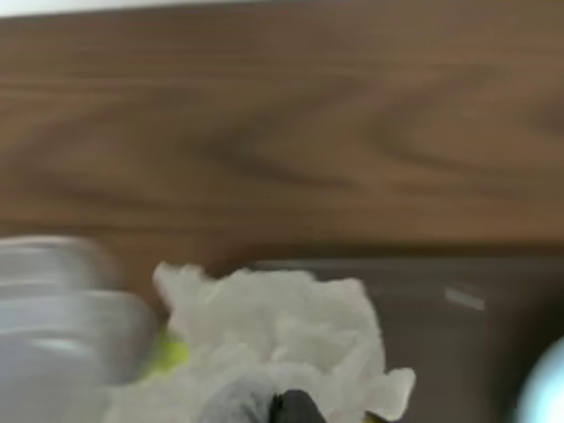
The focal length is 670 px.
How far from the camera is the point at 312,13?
42.2 centimetres

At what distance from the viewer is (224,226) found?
36.0 cm

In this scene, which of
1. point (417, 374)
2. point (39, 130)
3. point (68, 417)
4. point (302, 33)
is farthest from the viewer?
point (302, 33)

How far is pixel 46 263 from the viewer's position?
0.34 meters

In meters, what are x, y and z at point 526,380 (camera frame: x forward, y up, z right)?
(0.338, -0.084, 0.121)

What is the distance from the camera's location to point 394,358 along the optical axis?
1.109ft

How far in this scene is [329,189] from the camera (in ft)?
1.23

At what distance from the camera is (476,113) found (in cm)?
40.1

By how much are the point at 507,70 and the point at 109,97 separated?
0.799ft

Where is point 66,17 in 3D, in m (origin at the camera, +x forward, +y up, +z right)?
(0.406, 0.121, -0.135)

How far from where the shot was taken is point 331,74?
0.40 m

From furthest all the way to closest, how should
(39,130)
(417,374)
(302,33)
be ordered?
(302,33)
(39,130)
(417,374)

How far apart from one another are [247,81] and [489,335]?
197 mm

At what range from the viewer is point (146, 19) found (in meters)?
0.41

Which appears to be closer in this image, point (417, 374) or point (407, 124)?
point (417, 374)

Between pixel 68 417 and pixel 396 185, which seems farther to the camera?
pixel 396 185

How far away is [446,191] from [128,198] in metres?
0.18

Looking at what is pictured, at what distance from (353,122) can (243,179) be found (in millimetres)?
75

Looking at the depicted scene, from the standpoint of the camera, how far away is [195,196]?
366mm

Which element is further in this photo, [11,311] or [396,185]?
[396,185]

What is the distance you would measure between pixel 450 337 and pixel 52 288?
20.4 cm

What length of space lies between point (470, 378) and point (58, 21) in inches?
12.40

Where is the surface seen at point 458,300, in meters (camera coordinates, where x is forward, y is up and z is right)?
(0.352, -0.046, 0.091)
